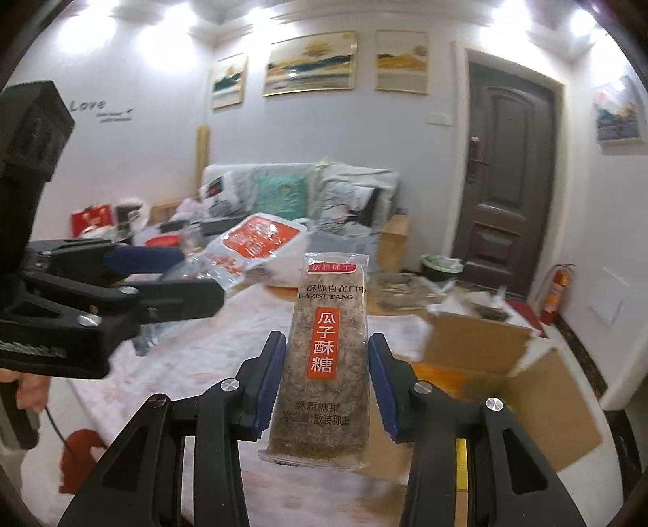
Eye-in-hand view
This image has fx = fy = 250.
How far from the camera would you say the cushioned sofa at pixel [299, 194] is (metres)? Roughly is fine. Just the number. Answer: 1.8
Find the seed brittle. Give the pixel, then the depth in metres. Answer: [324, 357], 0.1 m
